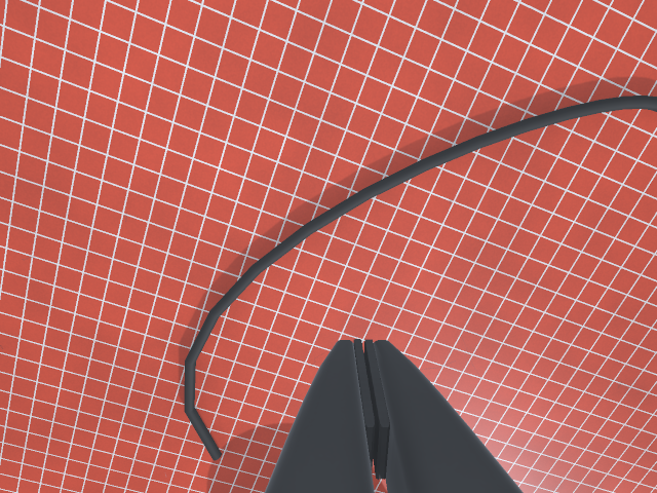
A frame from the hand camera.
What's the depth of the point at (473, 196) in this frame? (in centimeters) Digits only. 14.9
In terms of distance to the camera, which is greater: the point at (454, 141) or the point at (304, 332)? point at (304, 332)
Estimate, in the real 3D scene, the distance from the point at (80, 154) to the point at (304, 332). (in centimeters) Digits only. 11.1
